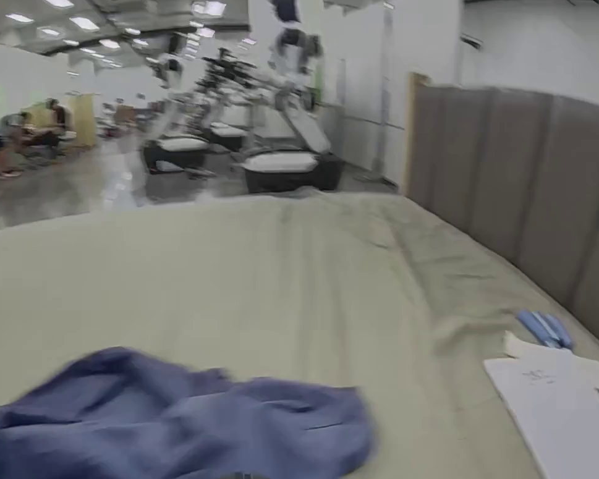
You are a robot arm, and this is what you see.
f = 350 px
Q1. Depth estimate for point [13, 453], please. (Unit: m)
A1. 0.17 m

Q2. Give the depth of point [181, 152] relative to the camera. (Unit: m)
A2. 3.60 m

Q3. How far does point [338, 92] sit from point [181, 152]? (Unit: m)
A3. 2.00 m

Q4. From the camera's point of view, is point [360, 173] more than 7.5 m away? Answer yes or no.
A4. no

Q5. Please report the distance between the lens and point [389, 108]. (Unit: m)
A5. 3.15 m

